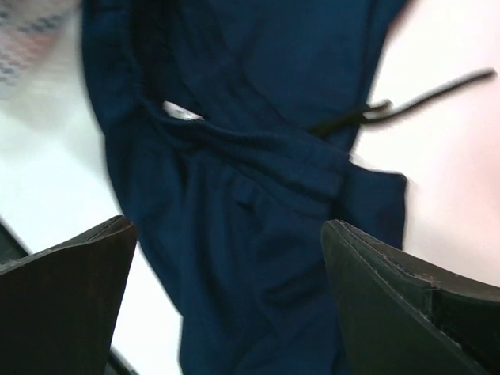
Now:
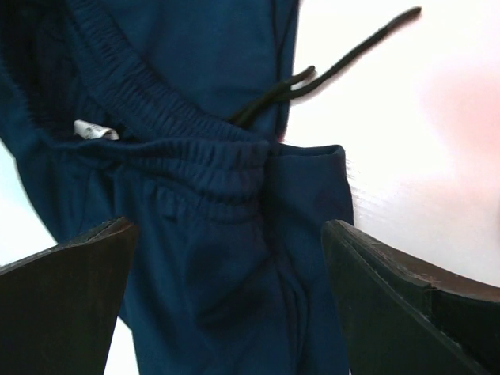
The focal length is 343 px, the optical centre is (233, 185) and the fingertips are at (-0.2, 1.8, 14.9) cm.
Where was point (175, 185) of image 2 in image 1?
[259, 175]
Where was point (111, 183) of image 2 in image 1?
[185, 165]
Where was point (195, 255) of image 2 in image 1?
[268, 241]
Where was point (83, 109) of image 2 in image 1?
[173, 93]
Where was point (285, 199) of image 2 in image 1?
[349, 210]
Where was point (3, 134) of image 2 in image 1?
[95, 100]
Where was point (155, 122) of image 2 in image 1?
[238, 118]
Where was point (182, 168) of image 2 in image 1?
[270, 162]
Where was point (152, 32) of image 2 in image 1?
[249, 41]
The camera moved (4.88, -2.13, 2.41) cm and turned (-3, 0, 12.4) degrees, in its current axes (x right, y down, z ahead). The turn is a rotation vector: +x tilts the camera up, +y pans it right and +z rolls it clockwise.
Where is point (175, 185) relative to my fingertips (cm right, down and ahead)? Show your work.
Same point in image 1: (259, 175)
Lens distortion: small
Corrected for the turn = (259, 175) rotated by (3, 0, -12.4) degrees = (254, 152)
Parallax in x = 254 - 175 = 79 px
Pixels from centre = 254 - 233 = 21 px
Depth = (focal length · move right - pixels from centre · move ahead) / parallax = (343 · 4.88 - 21 · 2.41) / 79 = (1673.84 - 50.61) / 79 = 1623.23 / 79 = 20.5 cm
Right of the camera = (x - centre x) · depth / focal length = (175 - 233) · 20.5 / 343 = -3.5 cm
Down from the camera = (y - centre y) · depth / focal length = (185 - 185) · 20.5 / 343 = 0.0 cm
From the fingertips = (right, down, depth) - fingertips = (-3.5, 0.0, 20.5) - (-0.2, 1.8, 14.9) = (-3.3, -1.8, 5.6) cm
Between the fingers? no
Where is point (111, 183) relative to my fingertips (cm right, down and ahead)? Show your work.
Same point in image 1: (185, 165)
Lens distortion: small
Corrected for the turn = (185, 165) rotated by (3, 0, -12.4) degrees = (180, 158)
Parallax in x = 180 - 111 = 69 px
Pixels from centre = 180 - 233 = -53 px
Depth = (focal length · move right - pixels from centre · move ahead) / parallax = (343 · 4.88 - (-53) · 2.41) / 69 = (1673.84 - (-127.73)) / 69 = 1801.57 / 69 = 26.1 cm
Right of the camera = (x - centre x) · depth / focal length = (111 - 233) · 26.1 / 343 = -9.3 cm
Down from the camera = (y - centre y) · depth / focal length = (183 - 185) · 26.1 / 343 = -0.2 cm
From the fingertips = (right, down, depth) - fingertips = (-9.3, -0.2, 26.1) - (-0.2, 1.8, 14.9) = (-9.1, -2.0, 11.2) cm
Between the fingers? no
